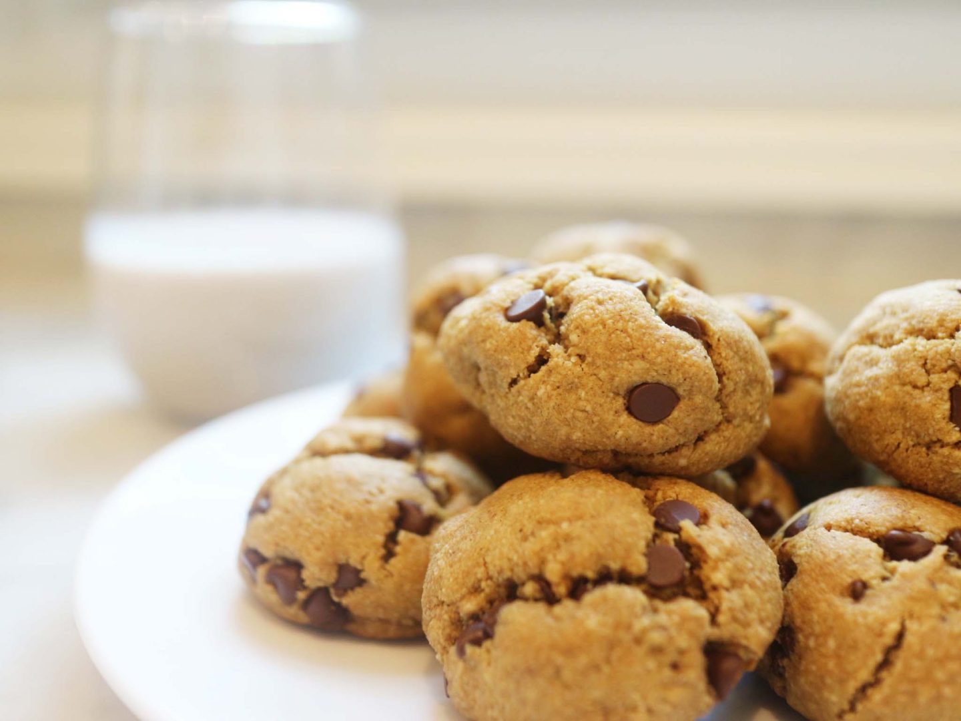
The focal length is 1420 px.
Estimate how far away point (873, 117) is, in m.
0.468
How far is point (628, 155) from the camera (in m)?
0.480
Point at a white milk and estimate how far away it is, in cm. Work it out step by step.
Location: (248, 299)
Edges: (98, 299), (401, 299)
Apparent span = 401 - 98 = 303 px
Physical span ~ 8.1 cm
Distance from the camera = focal length * physical span / apparent span = 1420 * 8.1 / 303 = 38.0 cm
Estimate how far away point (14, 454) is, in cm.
36.3
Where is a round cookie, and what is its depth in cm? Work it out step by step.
Location: (609, 367)
Edges: (442, 330), (768, 402)
Apparent span = sqrt((768 - 442)**2 + (402 - 330)**2) = 334 px
Physical span ~ 5.8 cm
Distance from the camera = focal length * physical span / apparent span = 1420 * 5.8 / 334 = 24.7 cm
